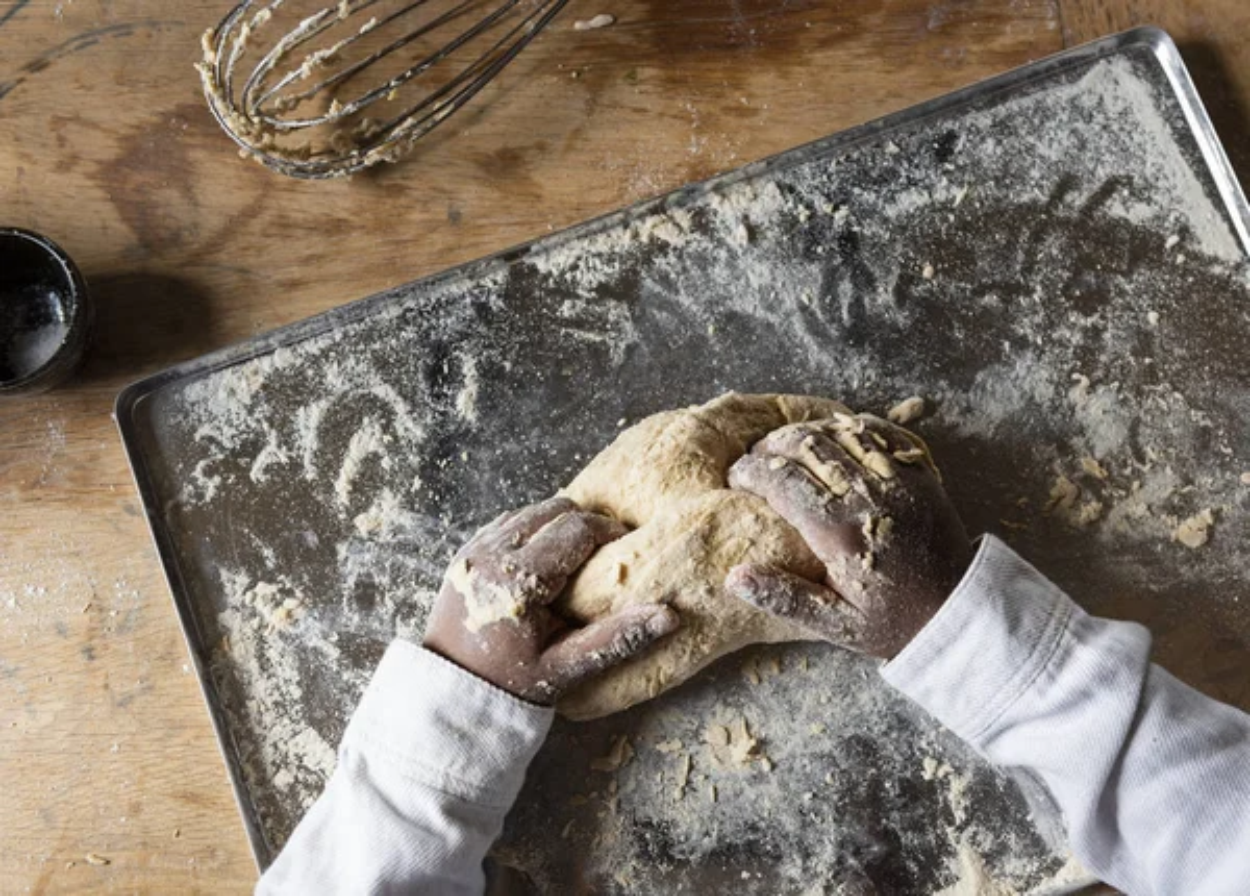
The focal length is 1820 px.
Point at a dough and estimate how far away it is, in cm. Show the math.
Pixel: (684, 542)
Endpoints: (621, 709), (738, 396)
Size in the image = √((738 − 621)² + (709 − 396)²) = 334 px
True size ≈ 14.0 cm
Distance = focal length × true size ÷ size in the image = 1820 × 14.0 ÷ 334 = 76.3 cm
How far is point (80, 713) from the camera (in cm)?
84.0
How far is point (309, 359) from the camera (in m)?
0.85
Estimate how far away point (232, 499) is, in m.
0.84
